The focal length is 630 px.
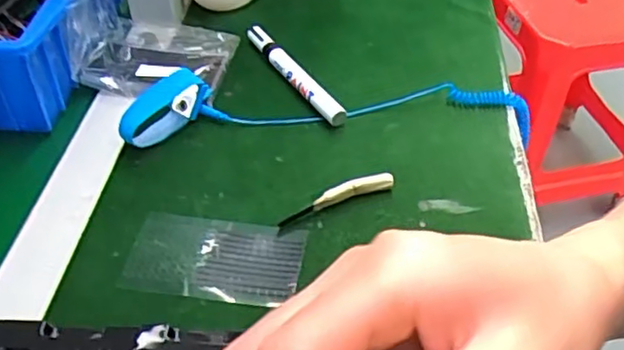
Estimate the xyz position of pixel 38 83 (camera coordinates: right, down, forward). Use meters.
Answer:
(-0.195, -0.066, 0.456)

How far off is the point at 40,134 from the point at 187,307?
0.206 m

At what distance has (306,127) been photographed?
490 mm

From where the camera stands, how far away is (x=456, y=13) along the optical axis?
598 millimetres

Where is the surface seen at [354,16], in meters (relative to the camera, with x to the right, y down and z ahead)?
(0.040, -0.151, 0.591)

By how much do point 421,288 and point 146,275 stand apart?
0.263 metres

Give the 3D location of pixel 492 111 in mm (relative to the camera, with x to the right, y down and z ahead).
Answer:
(145, -51, 499)

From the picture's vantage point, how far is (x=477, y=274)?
174 mm

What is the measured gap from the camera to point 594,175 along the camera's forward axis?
4.133 feet

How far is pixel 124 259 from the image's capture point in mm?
401

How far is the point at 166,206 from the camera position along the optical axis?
0.431 m

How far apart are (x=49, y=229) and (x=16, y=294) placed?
0.155 ft

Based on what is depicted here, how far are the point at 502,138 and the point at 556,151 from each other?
122.5 centimetres

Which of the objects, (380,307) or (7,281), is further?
(7,281)

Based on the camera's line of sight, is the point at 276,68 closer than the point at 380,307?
No

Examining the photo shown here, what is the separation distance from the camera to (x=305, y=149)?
18.68 inches

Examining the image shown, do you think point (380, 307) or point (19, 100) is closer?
point (380, 307)

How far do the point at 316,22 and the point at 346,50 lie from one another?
45mm

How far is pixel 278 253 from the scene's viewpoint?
1.327 feet

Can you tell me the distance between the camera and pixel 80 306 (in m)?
0.375

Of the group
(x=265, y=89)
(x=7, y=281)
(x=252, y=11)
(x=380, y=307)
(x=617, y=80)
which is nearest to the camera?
(x=380, y=307)

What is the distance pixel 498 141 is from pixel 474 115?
34mm

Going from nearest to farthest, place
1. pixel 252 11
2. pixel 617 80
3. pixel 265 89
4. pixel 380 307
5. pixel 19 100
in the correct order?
pixel 380 307, pixel 19 100, pixel 265 89, pixel 252 11, pixel 617 80
